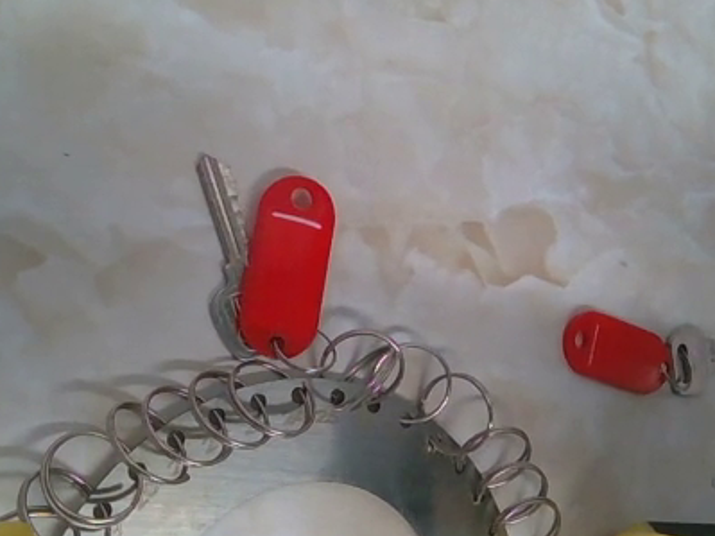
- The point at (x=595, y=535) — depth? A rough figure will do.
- around 9 in
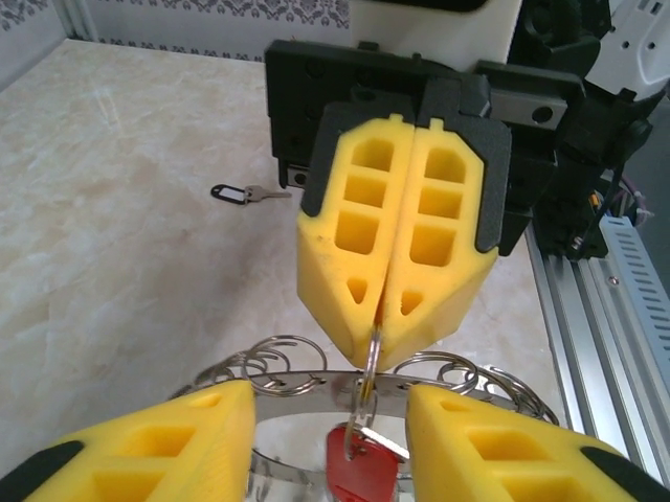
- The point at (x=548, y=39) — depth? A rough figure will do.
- around 8 in
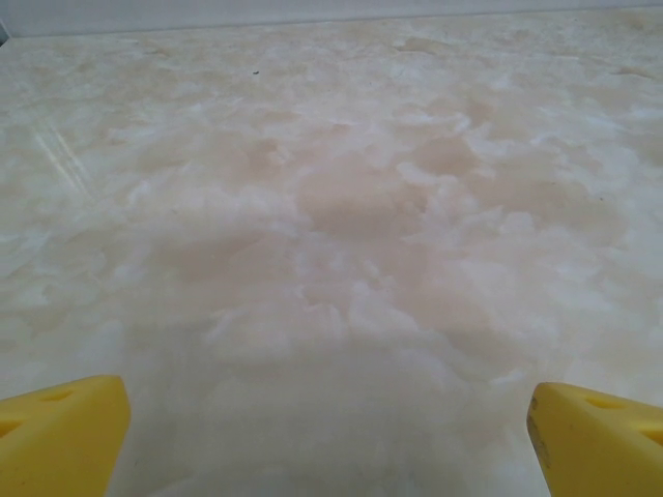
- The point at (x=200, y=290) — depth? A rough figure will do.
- around 7 in
